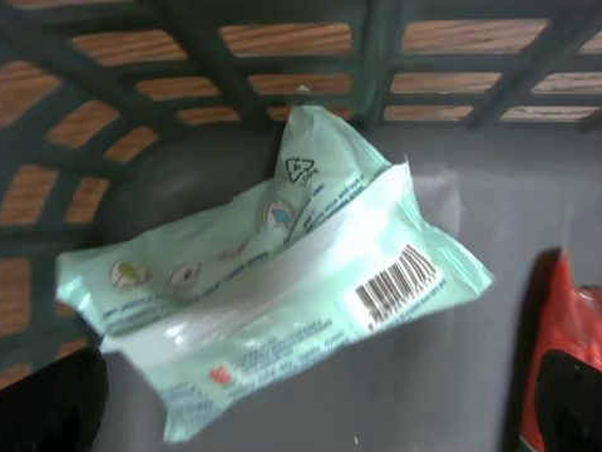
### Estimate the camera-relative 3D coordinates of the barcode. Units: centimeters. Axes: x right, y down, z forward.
2.4, 1.7, 11.8

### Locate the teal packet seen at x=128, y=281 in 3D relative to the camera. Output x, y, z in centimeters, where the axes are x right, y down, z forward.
-5.9, 1.7, 12.8

